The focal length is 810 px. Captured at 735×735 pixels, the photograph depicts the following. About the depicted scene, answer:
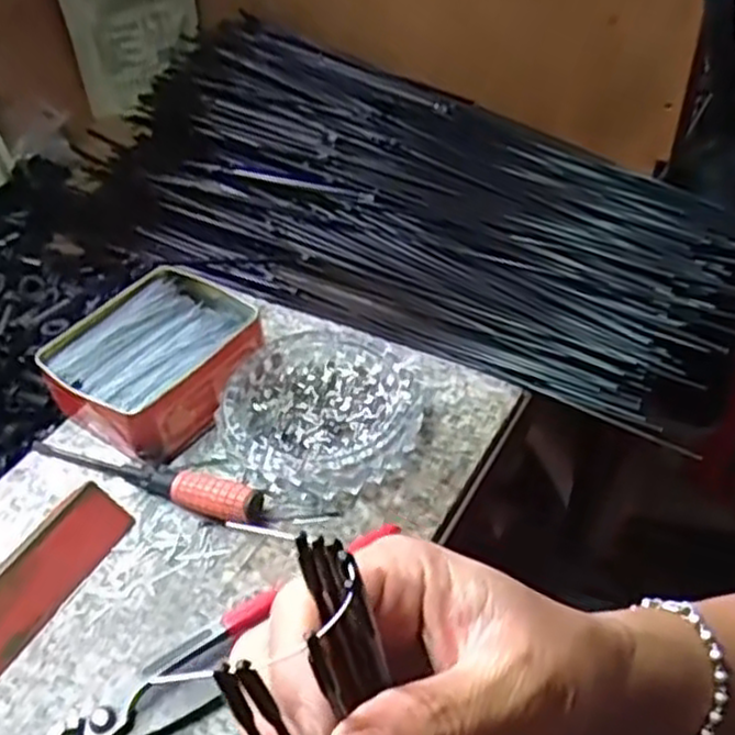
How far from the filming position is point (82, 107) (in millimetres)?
896

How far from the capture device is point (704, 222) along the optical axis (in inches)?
25.45

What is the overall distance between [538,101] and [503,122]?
22.7cm

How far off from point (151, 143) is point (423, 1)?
12.09 inches

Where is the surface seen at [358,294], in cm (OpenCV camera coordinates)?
(-0.7, -5.6, 63.1)

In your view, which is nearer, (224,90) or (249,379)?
(249,379)

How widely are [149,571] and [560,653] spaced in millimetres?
297

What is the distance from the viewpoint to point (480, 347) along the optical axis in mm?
574

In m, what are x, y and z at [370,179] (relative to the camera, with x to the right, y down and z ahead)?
(0.003, -0.160, 0.698)

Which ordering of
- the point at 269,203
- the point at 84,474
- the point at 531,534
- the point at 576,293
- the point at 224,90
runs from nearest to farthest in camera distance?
1. the point at 84,474
2. the point at 576,293
3. the point at 269,203
4. the point at 224,90
5. the point at 531,534

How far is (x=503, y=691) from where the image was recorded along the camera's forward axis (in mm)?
198

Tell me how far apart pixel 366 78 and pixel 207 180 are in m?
0.18

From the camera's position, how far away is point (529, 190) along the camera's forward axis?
67.4 centimetres

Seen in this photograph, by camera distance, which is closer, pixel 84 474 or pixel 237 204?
pixel 84 474

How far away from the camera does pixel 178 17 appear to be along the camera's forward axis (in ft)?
3.00

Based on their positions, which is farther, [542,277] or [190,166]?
[190,166]

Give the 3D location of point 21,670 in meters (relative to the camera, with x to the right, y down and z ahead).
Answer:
(-0.179, 0.157, 0.414)

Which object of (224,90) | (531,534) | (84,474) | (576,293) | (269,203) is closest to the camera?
(84,474)

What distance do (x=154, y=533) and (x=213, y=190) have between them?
14.19 inches

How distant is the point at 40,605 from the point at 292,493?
15.1 centimetres

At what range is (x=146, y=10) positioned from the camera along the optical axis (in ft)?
2.94

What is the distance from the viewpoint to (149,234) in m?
0.71

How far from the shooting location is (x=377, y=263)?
64.5 centimetres
